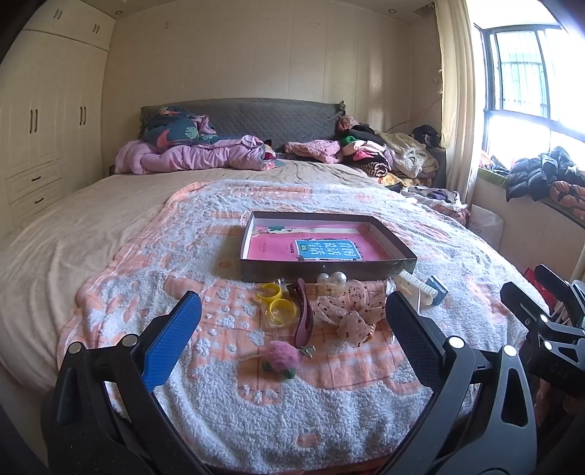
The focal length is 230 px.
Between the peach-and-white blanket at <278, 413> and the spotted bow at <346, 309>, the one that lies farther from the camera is the spotted bow.
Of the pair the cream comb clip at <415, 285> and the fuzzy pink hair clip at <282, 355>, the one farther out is the cream comb clip.
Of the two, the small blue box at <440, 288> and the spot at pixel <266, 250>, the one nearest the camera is the small blue box at <440, 288>.
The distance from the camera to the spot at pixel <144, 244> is 41 centimeters.
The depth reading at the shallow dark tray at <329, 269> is 33 centimeters.
